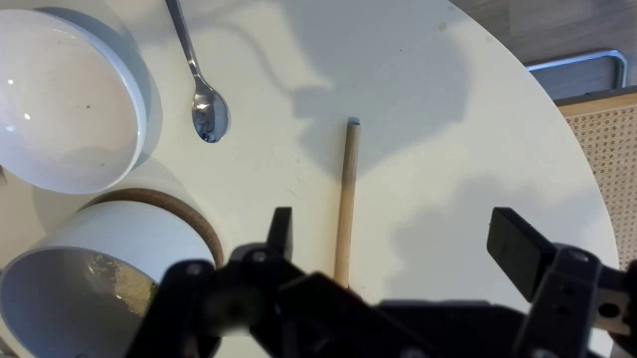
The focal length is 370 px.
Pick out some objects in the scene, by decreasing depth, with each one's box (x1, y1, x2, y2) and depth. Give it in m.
- white bowl: [0, 201, 214, 358]; 0.430 m
- wooden stick: [334, 118, 360, 288]; 0.429 m
- round wooden coaster: [90, 188, 224, 268]; 0.429 m
- white bowl: [0, 9, 146, 194]; 0.393 m
- metal spoon: [166, 0, 230, 143]; 0.369 m

